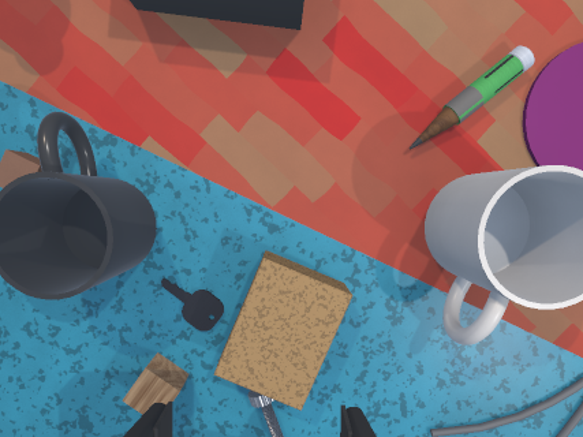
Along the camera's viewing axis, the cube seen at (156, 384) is 27.1 cm out.
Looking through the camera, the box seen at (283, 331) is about 26.0 cm away.
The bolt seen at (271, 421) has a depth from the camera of 28.9 cm.
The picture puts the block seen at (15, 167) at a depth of 26.5 cm.
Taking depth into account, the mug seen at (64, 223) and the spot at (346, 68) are 22.0 cm apart.
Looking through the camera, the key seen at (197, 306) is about 29.3 cm away.
